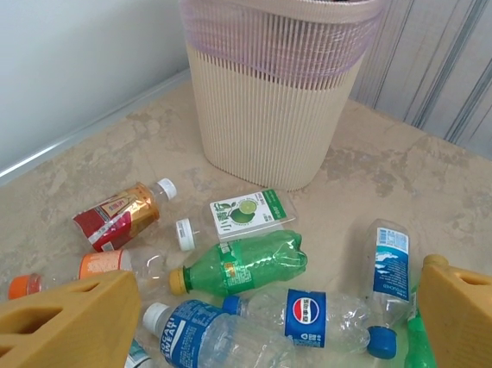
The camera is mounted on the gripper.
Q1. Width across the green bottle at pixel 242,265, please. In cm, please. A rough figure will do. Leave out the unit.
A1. 6

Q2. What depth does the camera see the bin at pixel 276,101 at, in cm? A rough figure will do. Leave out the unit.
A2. 40

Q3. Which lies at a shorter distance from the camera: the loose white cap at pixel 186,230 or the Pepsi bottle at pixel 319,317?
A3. Pepsi bottle

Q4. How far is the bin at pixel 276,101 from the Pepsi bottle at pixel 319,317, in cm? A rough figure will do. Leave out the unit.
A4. 24

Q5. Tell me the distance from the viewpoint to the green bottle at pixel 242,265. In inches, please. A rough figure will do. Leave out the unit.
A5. 15

